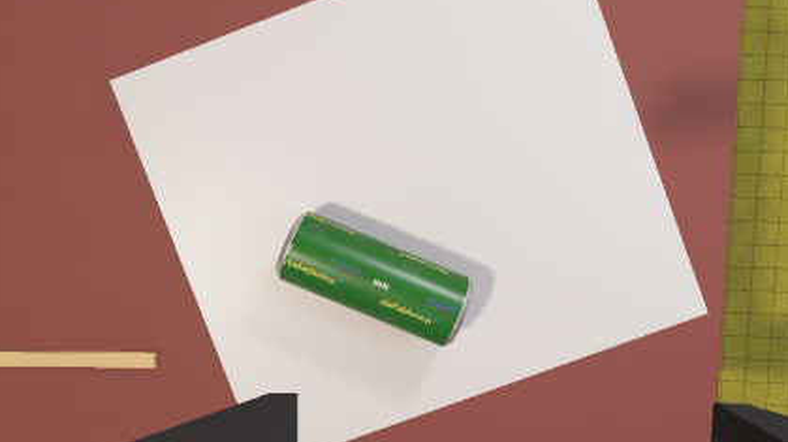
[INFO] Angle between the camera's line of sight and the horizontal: 84°
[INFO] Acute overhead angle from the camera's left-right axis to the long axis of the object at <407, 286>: 22°
